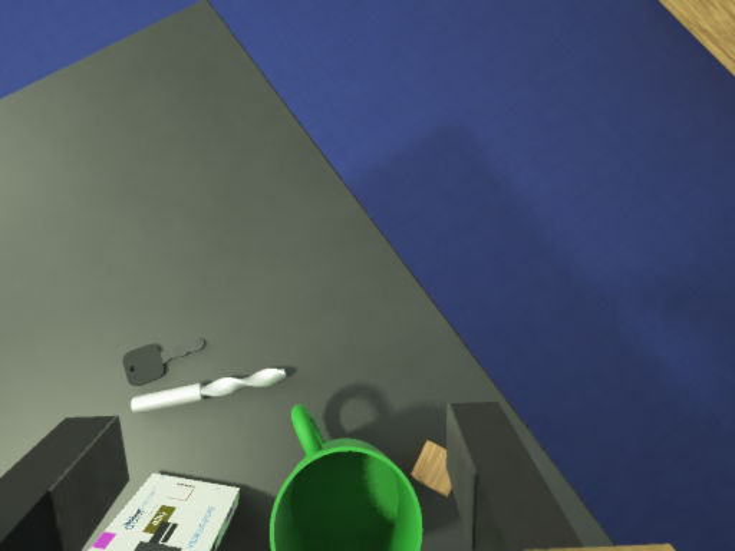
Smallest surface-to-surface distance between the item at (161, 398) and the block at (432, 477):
11.2 centimeters
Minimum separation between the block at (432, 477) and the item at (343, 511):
0.9 centimeters
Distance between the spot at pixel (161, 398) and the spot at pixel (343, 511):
15.0 centimeters
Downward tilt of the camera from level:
74°
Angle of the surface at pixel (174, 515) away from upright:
23°
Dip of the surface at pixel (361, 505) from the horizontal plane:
0°
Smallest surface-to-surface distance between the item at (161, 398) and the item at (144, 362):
0.8 centimeters
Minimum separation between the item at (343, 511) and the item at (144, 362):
9.3 centimeters
